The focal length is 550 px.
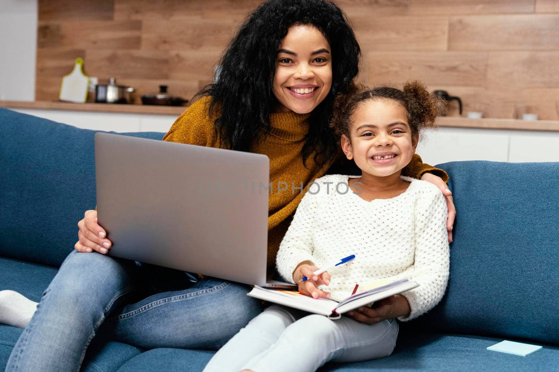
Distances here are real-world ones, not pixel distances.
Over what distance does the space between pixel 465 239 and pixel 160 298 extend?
75cm

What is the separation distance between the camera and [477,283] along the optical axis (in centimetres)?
134

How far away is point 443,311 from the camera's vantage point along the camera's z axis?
53.5 inches

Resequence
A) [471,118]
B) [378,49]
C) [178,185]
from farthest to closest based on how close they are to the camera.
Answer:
[378,49], [471,118], [178,185]

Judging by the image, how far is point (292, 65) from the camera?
4.83 ft

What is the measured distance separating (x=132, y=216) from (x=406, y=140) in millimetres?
675

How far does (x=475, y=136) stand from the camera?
2466 millimetres

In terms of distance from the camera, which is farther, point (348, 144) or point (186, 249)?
point (348, 144)

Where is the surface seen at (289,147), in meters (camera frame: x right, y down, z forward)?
(0.03, -0.10, 1.52)

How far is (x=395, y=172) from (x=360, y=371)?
0.51m

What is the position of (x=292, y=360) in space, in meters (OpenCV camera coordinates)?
(0.02, 0.32, 1.03)

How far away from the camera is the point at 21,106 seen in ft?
10.9

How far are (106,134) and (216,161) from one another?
0.90 ft

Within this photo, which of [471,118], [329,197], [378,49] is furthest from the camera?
[378,49]

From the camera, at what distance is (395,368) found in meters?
1.14

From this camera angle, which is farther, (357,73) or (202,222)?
(357,73)

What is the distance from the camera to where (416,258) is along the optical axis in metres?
1.30

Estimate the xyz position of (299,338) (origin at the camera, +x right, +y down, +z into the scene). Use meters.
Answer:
(0.04, 0.29, 1.07)

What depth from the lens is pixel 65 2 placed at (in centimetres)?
368

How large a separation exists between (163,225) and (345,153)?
540 mm

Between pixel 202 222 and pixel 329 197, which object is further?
pixel 329 197

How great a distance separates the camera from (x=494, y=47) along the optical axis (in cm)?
284

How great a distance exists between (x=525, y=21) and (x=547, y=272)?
190 cm
